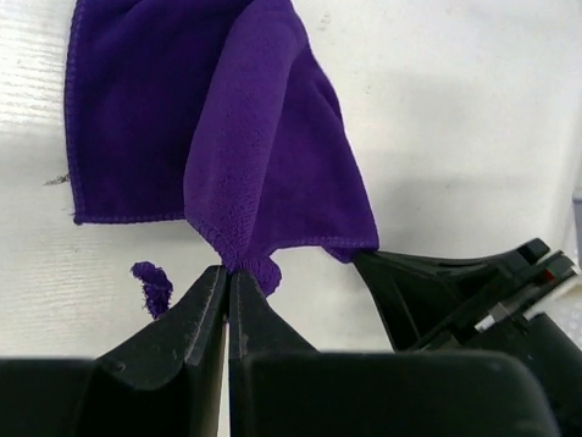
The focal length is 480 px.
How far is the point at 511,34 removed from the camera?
1.382 ft

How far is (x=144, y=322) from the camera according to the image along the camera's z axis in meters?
0.305

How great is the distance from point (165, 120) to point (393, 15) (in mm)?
188

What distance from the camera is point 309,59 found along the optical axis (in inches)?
11.93

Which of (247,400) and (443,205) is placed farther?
(443,205)

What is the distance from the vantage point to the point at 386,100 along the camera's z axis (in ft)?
1.181

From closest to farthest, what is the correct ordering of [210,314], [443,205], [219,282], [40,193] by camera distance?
[210,314] < [219,282] < [40,193] < [443,205]

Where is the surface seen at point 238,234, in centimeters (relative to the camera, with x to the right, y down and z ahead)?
(-1.8, 0.6, 16.3)

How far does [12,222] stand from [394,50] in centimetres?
27.9

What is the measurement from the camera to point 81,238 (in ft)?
0.882

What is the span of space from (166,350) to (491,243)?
451 millimetres

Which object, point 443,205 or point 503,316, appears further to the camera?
point 443,205

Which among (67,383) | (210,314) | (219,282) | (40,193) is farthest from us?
(40,193)

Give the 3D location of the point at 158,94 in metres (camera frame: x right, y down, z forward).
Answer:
(-0.074, -0.069, 0.261)

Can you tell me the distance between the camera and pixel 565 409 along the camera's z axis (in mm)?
248

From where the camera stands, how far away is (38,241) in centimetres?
25.7

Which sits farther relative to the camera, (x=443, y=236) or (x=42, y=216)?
(x=443, y=236)

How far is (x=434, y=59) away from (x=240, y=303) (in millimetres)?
330

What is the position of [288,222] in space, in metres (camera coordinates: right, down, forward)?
(-0.002, 0.003, 0.308)

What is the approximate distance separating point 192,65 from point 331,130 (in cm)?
9.4

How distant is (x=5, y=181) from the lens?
0.242 metres

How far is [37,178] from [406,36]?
272 mm

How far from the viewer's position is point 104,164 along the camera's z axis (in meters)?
0.259
